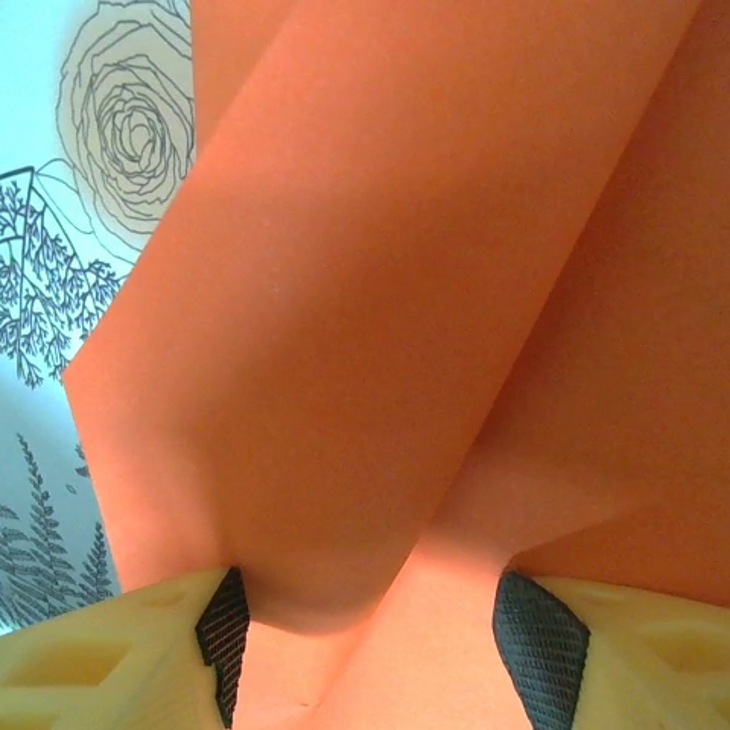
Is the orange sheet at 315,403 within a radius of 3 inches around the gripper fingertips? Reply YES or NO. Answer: YES
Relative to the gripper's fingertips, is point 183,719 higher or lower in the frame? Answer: lower
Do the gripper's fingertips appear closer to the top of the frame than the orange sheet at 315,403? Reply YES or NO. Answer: NO
